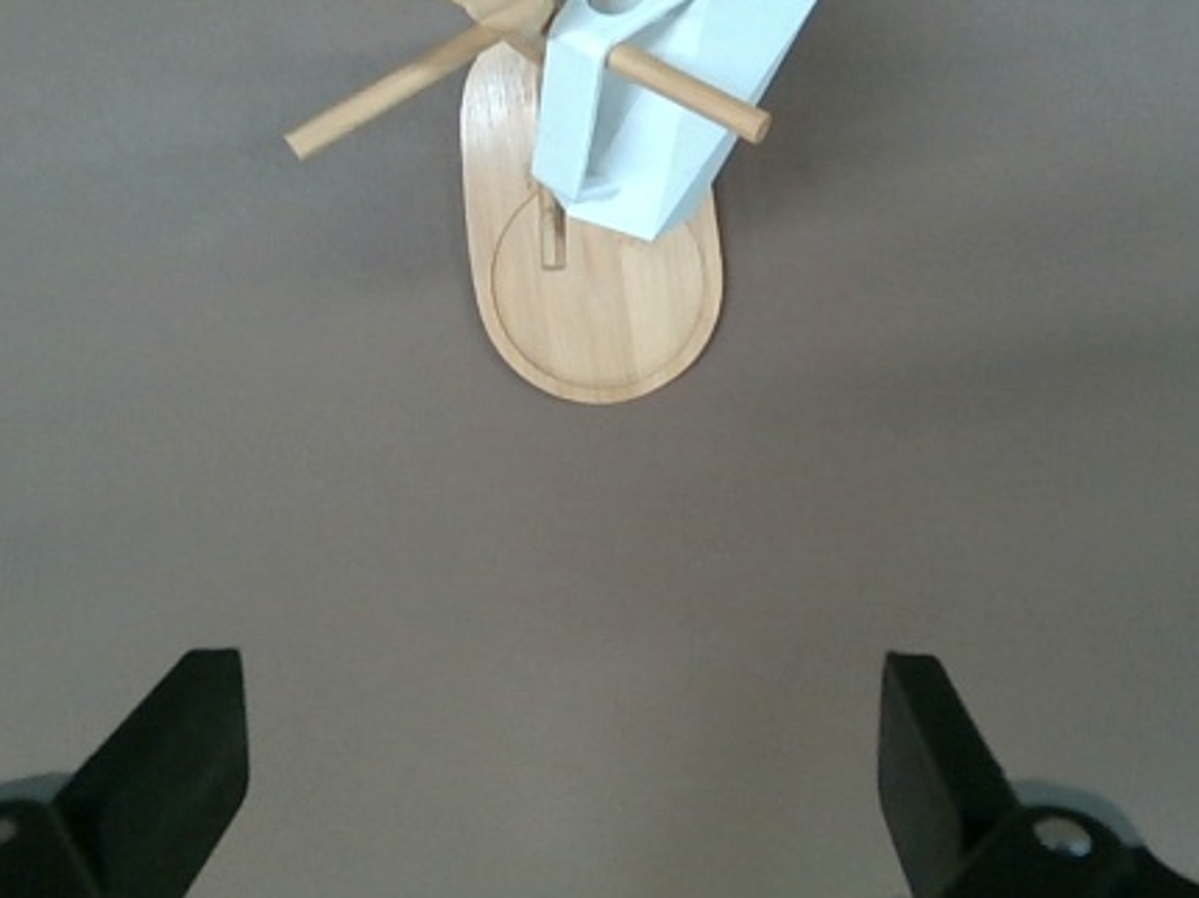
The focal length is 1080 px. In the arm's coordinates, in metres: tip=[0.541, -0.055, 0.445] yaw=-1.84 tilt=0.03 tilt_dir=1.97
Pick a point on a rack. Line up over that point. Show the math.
Rack: at (598, 310)
Spot straight below the gripper: (629, 339)
Error right in the image ≈ -0.018 m
Error up in the image ≈ 0.016 m
Image right, in the arm's axes = (cos(yaw), sin(yaw)) = (cos(-1.84), sin(-1.84)) = (-0.266, -0.964)
Image up, in the arm's axes = (-sin(yaw), cos(yaw)) = (0.964, -0.266)
Move = error right × image right + error up × image up = -0.018 × (-0.266, -0.964) + 0.016 × (0.964, -0.266) = (0.020, 0.013) m
Target = tip + move = (0.541, -0.055) + (0.020, 0.013) = (0.561, -0.042) m
Length of the move = √(0.020² + 0.013²) = 0.024 m
Lined up before the move (within 0.02 m)? 0.024 ≥ 0.02, so no
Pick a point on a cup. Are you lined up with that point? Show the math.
Cup: at (709, 1)
Spot straight below the gripper: (629, 339)
Error right in the image ≈ 0.033 m
Error up in the image ≈ 0.138 m
Image right, in the arm's axes = (cos(yaw), sin(yaw)) = (cos(-1.84), sin(-1.84)) = (-0.266, -0.964)
Image up, in the arm's axes = (-sin(yaw), cos(yaw)) = (0.964, -0.266)
Move = error right × image right + error up × image up = 0.033 × (-0.266, -0.964) + 0.138 × (0.964, -0.266) = (0.124, -0.069) m
Target = tip + move = (0.541, -0.055) + (0.124, -0.069) = (0.665, -0.124) m
Length of the move = √(0.124² + (-0.069)²) = 0.142 m
Lined up (within 0.02 m)? 0.142 ≥ 0.02, so no
